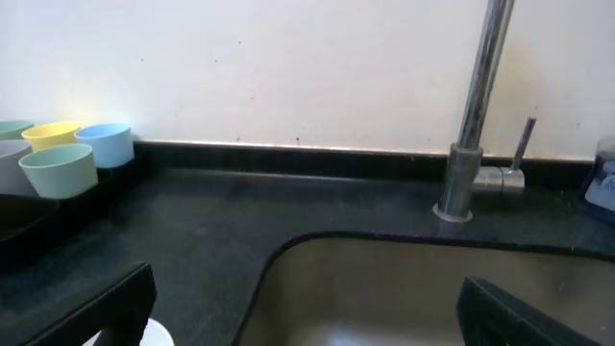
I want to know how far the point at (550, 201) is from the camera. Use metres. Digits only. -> 0.438
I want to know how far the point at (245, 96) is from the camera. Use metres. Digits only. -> 0.485
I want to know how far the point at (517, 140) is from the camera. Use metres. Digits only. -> 0.463
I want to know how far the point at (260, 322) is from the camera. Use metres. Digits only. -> 0.307
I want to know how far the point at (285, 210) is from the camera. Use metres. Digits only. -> 0.432
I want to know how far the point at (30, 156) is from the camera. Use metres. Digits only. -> 0.396
